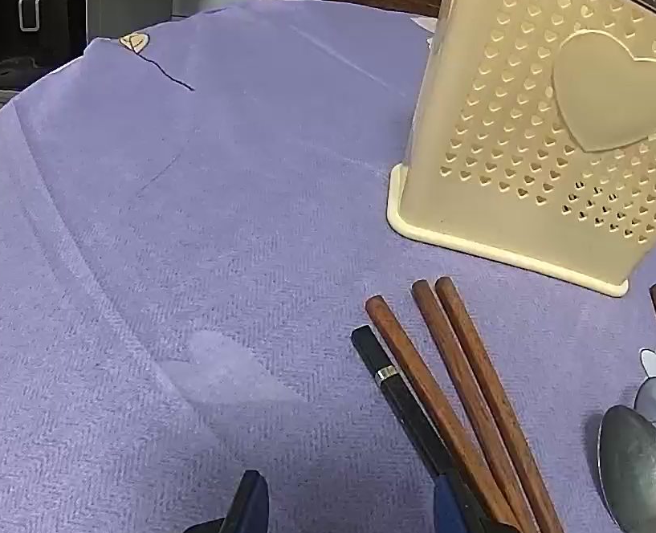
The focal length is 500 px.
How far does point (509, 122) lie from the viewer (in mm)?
179

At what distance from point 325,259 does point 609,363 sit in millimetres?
134

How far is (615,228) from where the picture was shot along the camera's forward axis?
20.2cm

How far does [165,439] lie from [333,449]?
0.173ft

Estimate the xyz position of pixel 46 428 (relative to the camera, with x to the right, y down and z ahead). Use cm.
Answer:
(-9.1, 4.8, 13.4)

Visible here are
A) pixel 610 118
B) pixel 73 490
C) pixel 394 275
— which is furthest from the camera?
pixel 394 275

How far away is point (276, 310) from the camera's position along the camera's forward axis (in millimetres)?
182

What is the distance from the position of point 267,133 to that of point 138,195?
0.084 m

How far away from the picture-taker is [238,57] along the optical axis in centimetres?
34.2

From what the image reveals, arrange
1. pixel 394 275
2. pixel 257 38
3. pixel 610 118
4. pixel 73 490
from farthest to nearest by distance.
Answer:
pixel 257 38 > pixel 394 275 > pixel 610 118 > pixel 73 490

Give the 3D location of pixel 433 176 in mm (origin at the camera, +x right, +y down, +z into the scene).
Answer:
(44, -39, 204)

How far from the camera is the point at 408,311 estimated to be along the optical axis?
0.630 ft

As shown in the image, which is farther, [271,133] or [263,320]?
[271,133]

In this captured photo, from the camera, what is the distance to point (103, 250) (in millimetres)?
191

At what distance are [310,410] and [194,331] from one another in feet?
0.165

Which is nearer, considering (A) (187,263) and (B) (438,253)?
(A) (187,263)

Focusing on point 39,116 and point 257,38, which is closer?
point 39,116

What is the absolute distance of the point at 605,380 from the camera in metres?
0.183

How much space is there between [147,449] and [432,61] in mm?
183

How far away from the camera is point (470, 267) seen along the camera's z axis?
0.716ft

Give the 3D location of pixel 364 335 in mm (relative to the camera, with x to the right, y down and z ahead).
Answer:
(13, 25, 174)

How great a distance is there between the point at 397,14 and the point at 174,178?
38.6cm

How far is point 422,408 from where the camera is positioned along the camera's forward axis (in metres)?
0.158
